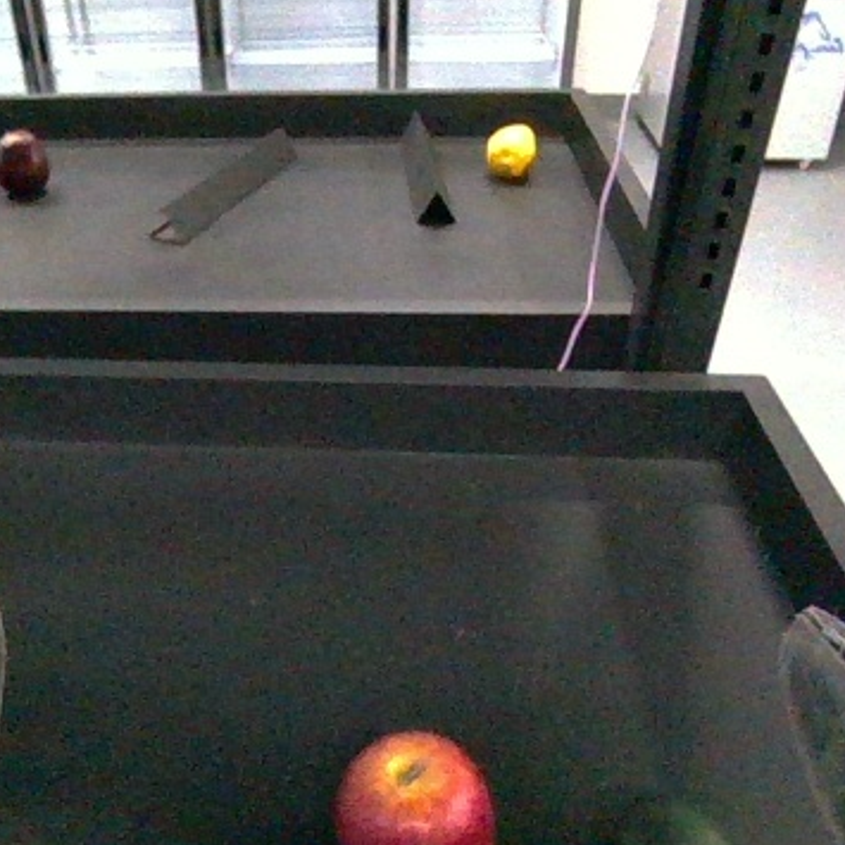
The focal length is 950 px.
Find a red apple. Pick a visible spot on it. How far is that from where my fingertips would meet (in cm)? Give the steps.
Where the fingertips would meet: pixel (389, 638), depth ~ 10.0 cm
Red apple: pixel (412, 805), depth ~ 46.0 cm
Forward = object depth - fingertip depth = 46.0 - 10.0 = 36.0 cm
Right of the fingertips ~ 4.0 cm
Down from the fingertips ~ 16.3 cm
Total distance = sqrt(forward**2 + right**2 + down**2) = sqrt(36.0**2 + 4.0**2 + 16.3**2) = 39.7 cm
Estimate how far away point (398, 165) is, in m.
1.38
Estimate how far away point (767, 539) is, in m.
0.69
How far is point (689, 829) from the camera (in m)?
0.47
